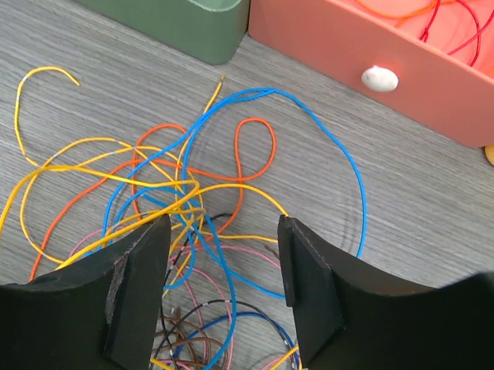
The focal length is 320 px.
What is the depth gap between the gripper fingertips and the green tray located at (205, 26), along the approach direction only? -> Around 11 centimeters
Estimate the left/right move needed to align the gripper with the salmon bin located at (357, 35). -> Right: 7 centimeters
gripper to the green tray: go left or go right? -> Left
How far ahead of the fingertips, along the approach axis, is the salmon bin? -> Around 10 centimeters
